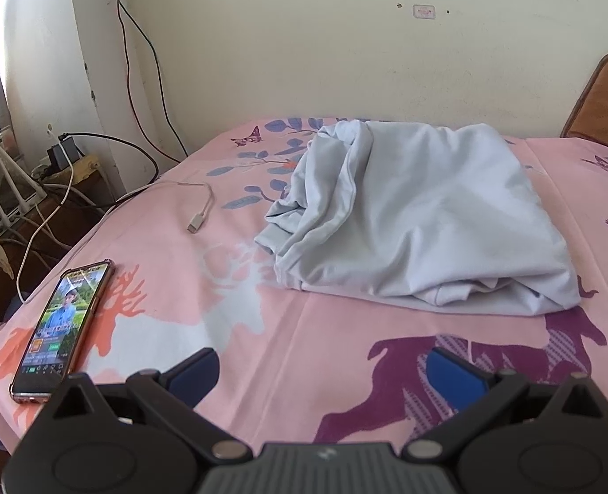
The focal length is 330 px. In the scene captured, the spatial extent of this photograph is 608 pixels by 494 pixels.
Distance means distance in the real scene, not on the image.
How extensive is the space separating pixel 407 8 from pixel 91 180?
2.061ft

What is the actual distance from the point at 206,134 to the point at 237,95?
0.117 m

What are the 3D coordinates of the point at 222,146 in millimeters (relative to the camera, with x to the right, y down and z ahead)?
(-148, -183, 565)

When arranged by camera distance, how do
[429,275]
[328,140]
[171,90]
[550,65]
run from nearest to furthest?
[429,275] < [328,140] < [550,65] < [171,90]

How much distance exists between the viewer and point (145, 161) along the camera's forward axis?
0.645m

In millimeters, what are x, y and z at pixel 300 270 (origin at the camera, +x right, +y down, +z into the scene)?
(-2, 13, 188)

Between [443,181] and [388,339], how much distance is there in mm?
148

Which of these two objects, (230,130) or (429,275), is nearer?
(429,275)

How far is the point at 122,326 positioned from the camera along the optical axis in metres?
0.227

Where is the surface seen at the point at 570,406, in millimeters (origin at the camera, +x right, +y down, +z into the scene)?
(76, 44, 62)

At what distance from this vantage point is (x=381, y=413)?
5.76 inches

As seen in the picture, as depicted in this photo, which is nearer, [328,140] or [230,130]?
[328,140]

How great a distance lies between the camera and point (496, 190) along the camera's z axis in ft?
0.747

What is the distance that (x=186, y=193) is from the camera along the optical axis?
1.319 ft

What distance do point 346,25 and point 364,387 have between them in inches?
20.73

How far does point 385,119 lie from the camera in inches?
20.91

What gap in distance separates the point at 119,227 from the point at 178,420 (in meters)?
0.362

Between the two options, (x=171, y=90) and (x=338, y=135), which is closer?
(x=338, y=135)

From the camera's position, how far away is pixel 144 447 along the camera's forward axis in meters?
0.054

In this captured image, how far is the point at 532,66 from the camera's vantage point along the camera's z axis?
377 millimetres

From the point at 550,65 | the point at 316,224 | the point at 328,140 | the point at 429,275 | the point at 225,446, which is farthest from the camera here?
the point at 550,65

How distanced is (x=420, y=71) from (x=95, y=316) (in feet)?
1.810

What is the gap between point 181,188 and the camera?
0.418 m
